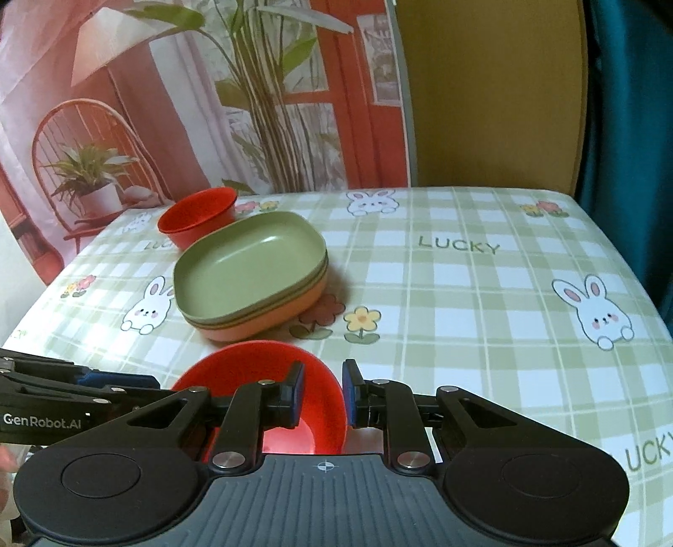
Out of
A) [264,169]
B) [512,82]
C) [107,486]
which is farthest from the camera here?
[264,169]

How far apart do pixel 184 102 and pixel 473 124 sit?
0.49m

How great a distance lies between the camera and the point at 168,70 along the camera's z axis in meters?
0.40

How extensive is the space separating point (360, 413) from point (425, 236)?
292mm

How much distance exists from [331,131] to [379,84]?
0.11m

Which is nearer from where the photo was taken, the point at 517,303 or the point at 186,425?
the point at 186,425

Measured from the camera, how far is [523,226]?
32.7cm

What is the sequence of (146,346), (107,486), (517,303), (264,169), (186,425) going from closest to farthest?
1. (107,486)
2. (186,425)
3. (517,303)
4. (146,346)
5. (264,169)

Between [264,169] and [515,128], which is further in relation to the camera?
[264,169]

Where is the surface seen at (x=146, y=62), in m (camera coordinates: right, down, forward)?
(-0.306, -0.410, 0.379)

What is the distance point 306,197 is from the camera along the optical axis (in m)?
0.48

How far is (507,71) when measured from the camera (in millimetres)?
316

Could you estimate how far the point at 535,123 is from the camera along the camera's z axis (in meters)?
0.35

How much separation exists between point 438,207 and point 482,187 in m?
0.11

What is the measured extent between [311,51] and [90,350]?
50.6cm

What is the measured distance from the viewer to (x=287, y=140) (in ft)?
1.61

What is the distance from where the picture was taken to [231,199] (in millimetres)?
406

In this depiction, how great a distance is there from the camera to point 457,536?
0.04 meters

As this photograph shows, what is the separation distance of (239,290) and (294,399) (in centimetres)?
22.7

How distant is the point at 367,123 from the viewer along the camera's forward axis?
0.43 meters

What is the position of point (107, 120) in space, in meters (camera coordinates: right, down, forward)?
(-0.440, -0.360, 0.470)

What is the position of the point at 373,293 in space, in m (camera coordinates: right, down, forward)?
(0.050, -0.001, 0.290)
